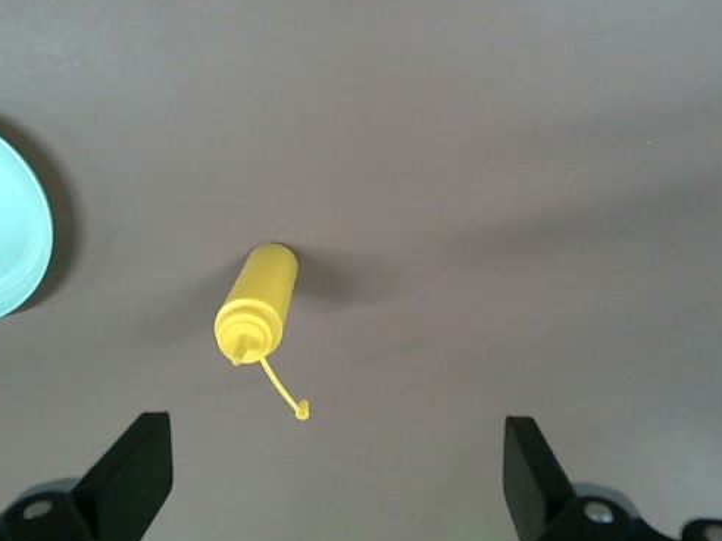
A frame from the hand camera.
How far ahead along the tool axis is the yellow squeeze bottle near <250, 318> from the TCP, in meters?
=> About 0.23 m, forward only.
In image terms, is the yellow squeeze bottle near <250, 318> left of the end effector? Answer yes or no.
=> Yes
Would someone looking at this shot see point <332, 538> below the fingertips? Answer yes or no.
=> Yes.
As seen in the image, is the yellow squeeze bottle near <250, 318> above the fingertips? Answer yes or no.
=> Yes.
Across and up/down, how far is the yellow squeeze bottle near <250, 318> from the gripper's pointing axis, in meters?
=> Move 0.08 m left and 0.03 m down.
